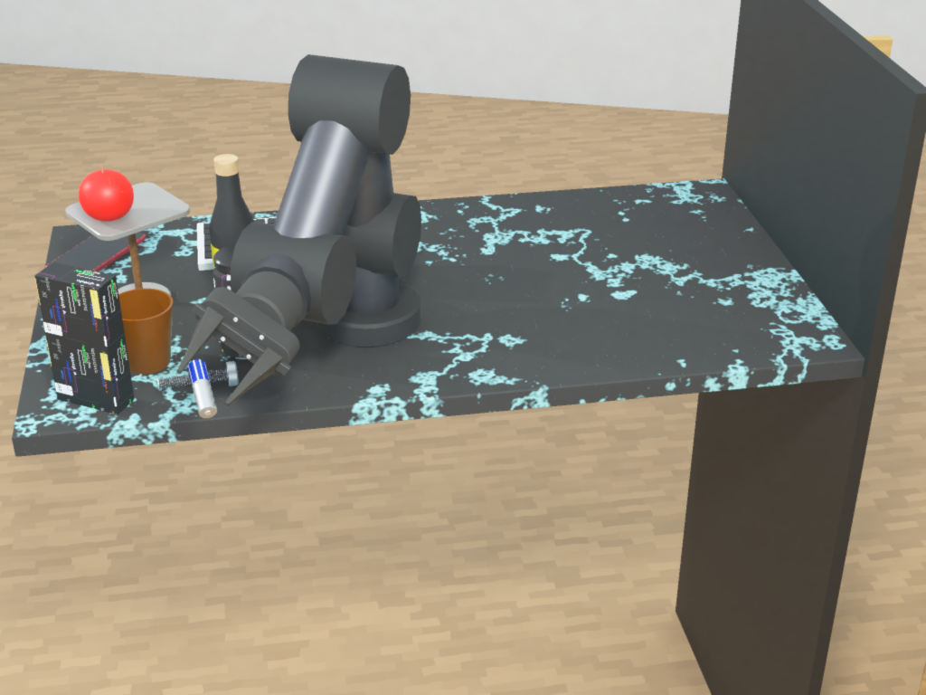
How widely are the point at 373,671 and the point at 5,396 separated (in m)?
1.344

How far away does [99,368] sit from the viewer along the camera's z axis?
1643 mm

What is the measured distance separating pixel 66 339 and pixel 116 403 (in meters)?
0.096

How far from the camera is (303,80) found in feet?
5.345

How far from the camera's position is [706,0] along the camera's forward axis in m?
4.784

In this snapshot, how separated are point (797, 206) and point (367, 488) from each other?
1429 millimetres

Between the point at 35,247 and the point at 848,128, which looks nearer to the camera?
the point at 848,128

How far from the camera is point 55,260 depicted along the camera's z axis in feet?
6.538

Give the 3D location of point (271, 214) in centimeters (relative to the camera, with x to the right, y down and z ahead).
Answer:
(-29.6, -20.7, 214.0)

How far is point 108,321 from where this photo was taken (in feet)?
5.286

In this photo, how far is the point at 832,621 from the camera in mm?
2008

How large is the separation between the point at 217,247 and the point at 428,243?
37.6 cm

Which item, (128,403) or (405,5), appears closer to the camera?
(128,403)

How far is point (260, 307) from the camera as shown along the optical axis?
1523 millimetres

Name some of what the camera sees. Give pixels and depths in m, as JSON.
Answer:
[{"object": "battery", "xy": [202, 388], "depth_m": 1.404}]

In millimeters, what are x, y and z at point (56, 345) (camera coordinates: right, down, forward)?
(-486, -3, 1651)

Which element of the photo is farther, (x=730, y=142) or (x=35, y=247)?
(x=35, y=247)

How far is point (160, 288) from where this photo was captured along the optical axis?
1.923 m
